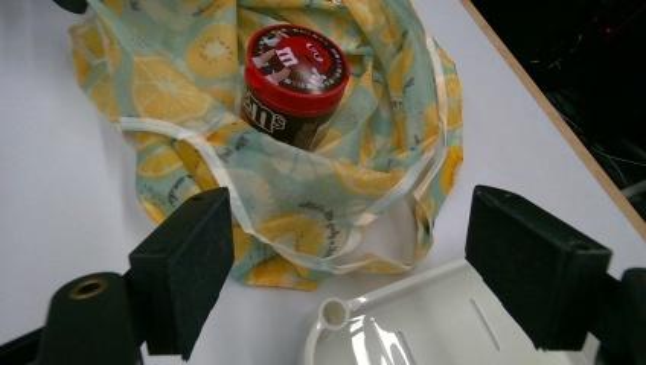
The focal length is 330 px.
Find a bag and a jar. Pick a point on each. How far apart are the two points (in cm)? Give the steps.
Bag: pixel (174, 84), depth ≈ 19.5 cm
Jar: pixel (294, 75), depth ≈ 19.1 cm
Difference in the image plane ≈ 7.2 cm
Depth difference = 19.5 − 19.1 = 0.4 cm
Distance = √(difference in the image plane² + depth difference²) = √(7.2² + 0.4²) = 7.2 cm
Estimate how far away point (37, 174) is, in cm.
19.8
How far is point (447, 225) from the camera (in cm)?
26.6
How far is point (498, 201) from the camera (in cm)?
8.5
